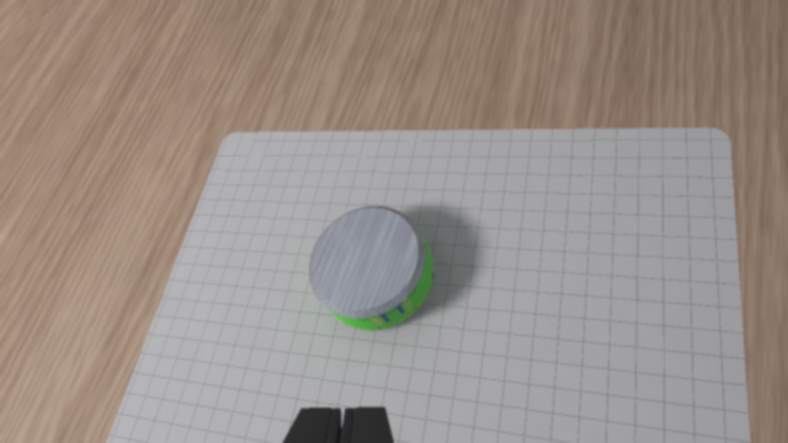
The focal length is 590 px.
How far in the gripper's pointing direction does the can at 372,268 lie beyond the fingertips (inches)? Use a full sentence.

The approach depth from the fingertips to the can at 372,268 is about 10.1 in.

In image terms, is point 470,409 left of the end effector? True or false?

false

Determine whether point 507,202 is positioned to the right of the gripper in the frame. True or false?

true

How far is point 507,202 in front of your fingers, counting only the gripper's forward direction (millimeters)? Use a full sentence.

In the gripper's forward direction, the gap from the tips to point 507,202 measures 296 mm.

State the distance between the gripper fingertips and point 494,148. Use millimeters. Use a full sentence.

Distance from the claw tips to point 494,148 is estimated at 348 mm.

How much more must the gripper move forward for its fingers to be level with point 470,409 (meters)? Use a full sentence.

The forward offset of point 470,409 from the gripper's fingertips along the gripper's pointing direction is 0.217 m.

